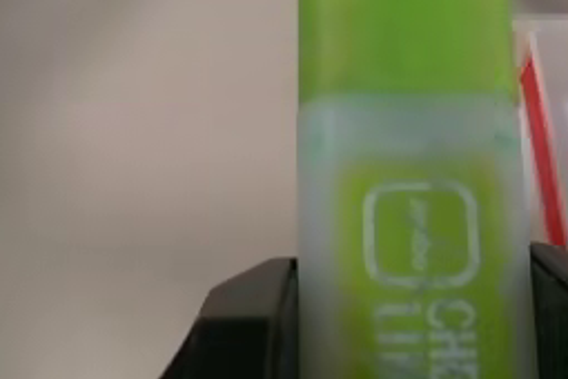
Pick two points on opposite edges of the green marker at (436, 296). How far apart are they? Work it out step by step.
True span ~ 2.2 cm
Edge pixels: (301, 296), (529, 296)
Span in pixels = 529 - 301 = 228 px
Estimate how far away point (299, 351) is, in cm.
8.7
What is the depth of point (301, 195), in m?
0.09
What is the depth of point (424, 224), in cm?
8.6
